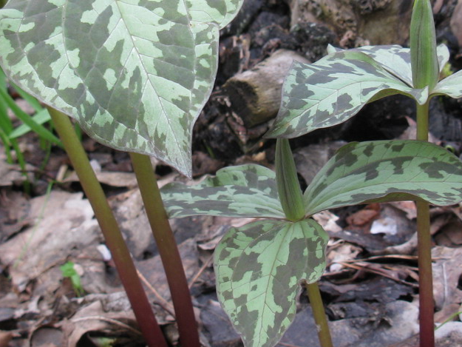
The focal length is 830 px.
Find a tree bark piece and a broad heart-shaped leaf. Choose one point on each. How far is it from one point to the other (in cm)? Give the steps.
Tree bark piece: pixel (260, 88), depth ≈ 59.5 cm
Broad heart-shaped leaf: pixel (123, 38), depth ≈ 35.3 cm
Offset across the image ≈ 7.2 cm
Depth offset = 59.5 - 35.3 = 24.2 cm
Total distance = sqrt(offset across the image^2 + depth offset^2) = sqrt(7.2^2 + 24.2^2) = 25.2 cm
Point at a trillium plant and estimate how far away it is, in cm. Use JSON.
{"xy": [66, 4], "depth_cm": 36.5}
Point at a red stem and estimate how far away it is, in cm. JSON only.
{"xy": [169, 263], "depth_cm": 45.7}
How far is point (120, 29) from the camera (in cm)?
35.5
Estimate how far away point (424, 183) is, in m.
0.377
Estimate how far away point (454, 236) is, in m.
0.583
